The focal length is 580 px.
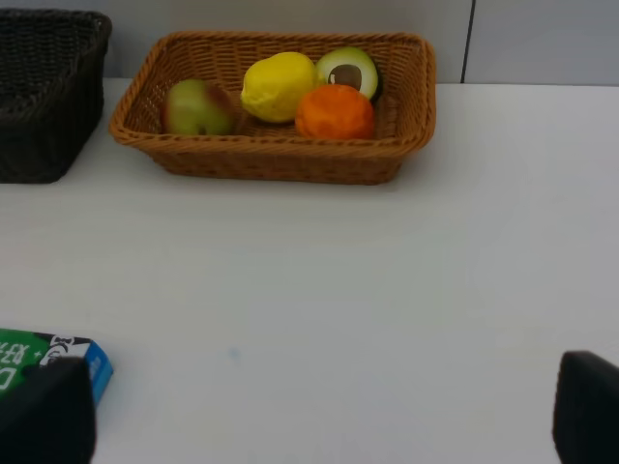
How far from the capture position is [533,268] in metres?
0.473

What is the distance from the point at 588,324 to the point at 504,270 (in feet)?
0.238

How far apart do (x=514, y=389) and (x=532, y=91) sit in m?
0.372

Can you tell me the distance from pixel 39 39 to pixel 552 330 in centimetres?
58.5

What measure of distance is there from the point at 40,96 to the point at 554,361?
0.467 m

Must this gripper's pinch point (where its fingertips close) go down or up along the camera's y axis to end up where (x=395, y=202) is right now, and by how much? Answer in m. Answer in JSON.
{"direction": "up", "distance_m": 0.062}

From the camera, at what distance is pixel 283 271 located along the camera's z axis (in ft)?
1.597

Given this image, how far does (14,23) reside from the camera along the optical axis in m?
0.632

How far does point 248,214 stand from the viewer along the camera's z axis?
53.7cm

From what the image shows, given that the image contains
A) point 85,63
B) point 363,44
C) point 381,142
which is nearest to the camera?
point 381,142

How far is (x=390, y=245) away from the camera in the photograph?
50.0 centimetres

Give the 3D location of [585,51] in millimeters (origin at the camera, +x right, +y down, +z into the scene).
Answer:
(289, -193, 614)

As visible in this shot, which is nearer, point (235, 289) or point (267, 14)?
point (235, 289)

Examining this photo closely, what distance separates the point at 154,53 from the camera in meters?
0.612

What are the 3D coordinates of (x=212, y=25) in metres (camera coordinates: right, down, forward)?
(-0.104, -0.229, 0.639)

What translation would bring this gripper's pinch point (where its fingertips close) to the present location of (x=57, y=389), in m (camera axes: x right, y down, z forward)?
(-0.047, -0.005, -0.020)

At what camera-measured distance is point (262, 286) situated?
0.476 m

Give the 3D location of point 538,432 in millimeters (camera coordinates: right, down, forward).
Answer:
(148, 126, 379)

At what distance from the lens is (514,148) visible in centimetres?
57.9

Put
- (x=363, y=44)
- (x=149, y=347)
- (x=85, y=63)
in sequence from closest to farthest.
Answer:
(x=149, y=347), (x=85, y=63), (x=363, y=44)

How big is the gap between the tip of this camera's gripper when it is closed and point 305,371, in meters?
0.307

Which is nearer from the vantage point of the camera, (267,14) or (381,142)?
(381,142)

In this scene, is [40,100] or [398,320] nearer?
[398,320]

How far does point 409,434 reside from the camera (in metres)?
0.383

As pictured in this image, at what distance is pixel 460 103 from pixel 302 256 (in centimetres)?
27.3

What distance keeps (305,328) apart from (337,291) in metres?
0.043

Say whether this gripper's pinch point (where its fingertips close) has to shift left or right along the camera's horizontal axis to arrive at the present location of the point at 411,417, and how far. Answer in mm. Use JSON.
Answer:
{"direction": "right", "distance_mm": 64}
